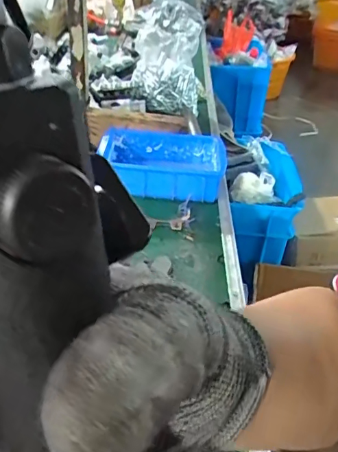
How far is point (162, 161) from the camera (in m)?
0.759
